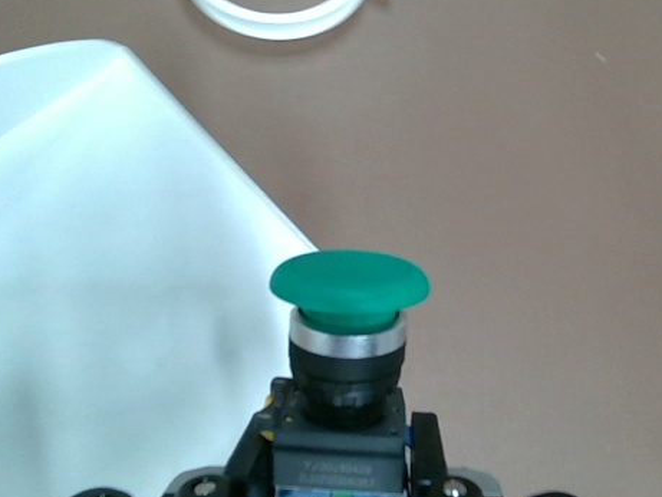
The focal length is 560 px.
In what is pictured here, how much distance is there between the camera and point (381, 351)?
12.8 centimetres

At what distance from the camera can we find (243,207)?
0.355 metres

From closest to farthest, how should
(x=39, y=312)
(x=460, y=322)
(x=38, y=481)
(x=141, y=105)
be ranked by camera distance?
1. (x=38, y=481)
2. (x=39, y=312)
3. (x=141, y=105)
4. (x=460, y=322)

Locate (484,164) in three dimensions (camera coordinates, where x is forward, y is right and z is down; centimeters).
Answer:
(43.2, 12.2, -6.7)

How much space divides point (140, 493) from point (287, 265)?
0.764 feet

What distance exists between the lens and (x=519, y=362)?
0.400 metres

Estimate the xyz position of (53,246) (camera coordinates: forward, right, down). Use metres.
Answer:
(0.339, -0.161, -0.001)

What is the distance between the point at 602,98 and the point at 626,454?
11.34 inches

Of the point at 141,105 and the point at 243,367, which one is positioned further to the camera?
the point at 141,105

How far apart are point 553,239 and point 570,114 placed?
11.1 centimetres

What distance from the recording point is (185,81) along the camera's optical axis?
0.433 m

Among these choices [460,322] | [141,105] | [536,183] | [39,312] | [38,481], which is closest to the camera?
[38,481]

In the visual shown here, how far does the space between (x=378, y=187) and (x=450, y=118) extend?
0.277ft

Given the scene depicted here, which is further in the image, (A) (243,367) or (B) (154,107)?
(B) (154,107)

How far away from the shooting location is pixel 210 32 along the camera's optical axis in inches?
17.45

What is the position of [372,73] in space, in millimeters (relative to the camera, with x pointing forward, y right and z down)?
(444, 34, -140)

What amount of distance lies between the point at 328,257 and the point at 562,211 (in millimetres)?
339

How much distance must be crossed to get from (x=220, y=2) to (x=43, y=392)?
0.982ft

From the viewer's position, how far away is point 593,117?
447mm

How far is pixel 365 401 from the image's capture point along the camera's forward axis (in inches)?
5.20

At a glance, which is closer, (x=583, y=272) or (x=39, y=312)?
(x=39, y=312)

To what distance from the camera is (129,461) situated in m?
0.314

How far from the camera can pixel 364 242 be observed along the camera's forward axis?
0.413 meters
